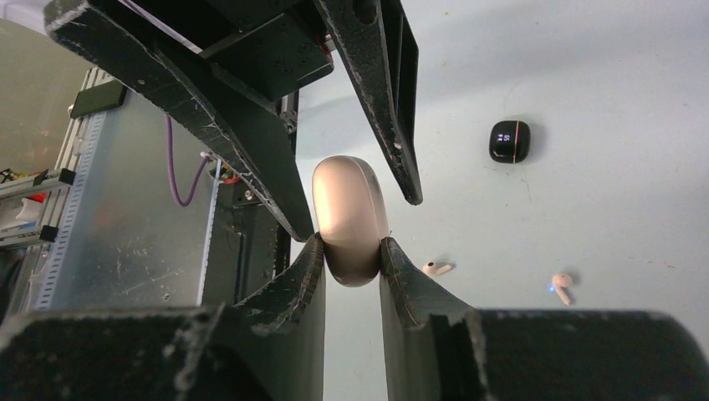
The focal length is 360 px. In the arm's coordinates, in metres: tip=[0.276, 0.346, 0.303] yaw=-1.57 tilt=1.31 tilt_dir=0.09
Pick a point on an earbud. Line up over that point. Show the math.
Earbud: at (562, 281)
Going straight down, the gripper lands at: (356, 243)
Gap right in the picture ≈ 0.125 m
Gap up in the picture ≈ 0.026 m (measured parallel to the ground, though from here the point appears below the landing spot)
Picture right, in the arm's axes = (cos(yaw), sin(yaw)) = (cos(-1.57), sin(-1.57)) = (0.001, -1.000)
Picture up, in the arm's axes = (-sin(yaw), cos(yaw)) = (1.000, 0.001)
Move = gap right * picture right + gap up * picture up = 0.125 * (0.001, -1.000) + 0.026 * (1.000, 0.001) = (0.026, -0.125) m
Target = tip + move = (0.276, 0.346) + (0.026, -0.125) = (0.302, 0.221) m
Distance to move = sqrt(0.026^2 + (-0.125)^2) = 0.128 m
Lined up before the move (within 0.02 m)? 0.128 >= 0.02, so no
